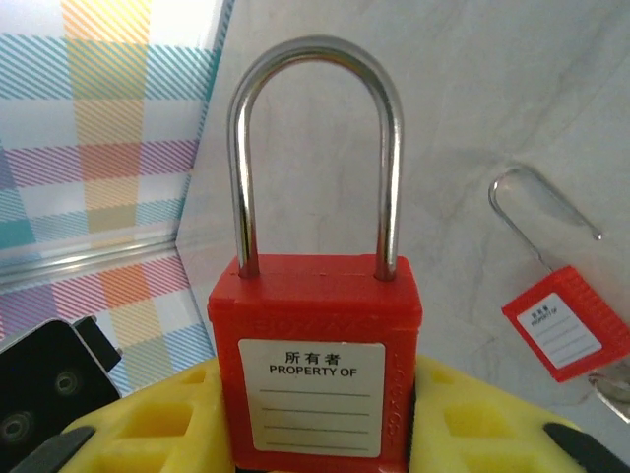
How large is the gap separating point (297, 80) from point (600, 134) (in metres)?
0.255

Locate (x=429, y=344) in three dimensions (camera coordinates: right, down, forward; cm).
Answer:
(9.0, 8.0, 29.0)

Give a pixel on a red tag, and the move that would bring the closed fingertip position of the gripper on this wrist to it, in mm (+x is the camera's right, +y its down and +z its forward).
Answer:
[566, 330], offset (123, 10, 93)

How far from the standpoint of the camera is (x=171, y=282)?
887mm

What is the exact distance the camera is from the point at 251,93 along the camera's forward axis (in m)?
0.063

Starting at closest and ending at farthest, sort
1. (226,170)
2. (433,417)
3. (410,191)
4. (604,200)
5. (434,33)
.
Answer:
1. (433,417)
2. (604,200)
3. (434,33)
4. (410,191)
5. (226,170)

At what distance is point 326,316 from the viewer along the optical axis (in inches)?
2.67

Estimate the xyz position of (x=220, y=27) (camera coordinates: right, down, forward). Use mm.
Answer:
(-114, -265, 484)

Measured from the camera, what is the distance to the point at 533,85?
0.195m

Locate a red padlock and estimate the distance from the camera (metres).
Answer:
[316, 366], 0.072 metres

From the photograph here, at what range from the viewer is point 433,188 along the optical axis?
0.259 meters

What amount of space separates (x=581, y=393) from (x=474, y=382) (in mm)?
179

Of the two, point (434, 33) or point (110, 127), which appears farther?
point (110, 127)

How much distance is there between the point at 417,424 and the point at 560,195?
0.177 m

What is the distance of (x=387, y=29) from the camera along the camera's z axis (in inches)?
10.36

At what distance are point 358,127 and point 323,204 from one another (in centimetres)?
8.7

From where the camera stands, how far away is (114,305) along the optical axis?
31.99 inches

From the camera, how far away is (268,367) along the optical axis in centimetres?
7.3
